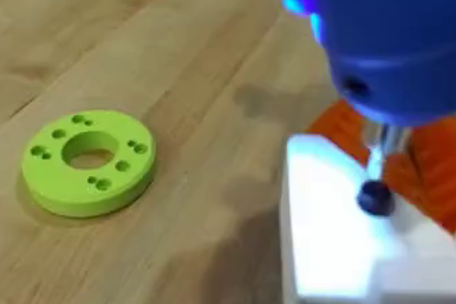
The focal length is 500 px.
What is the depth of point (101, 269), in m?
0.30
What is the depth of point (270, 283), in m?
0.31
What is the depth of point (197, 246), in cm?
32.3
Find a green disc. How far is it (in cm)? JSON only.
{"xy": [78, 193], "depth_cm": 32.3}
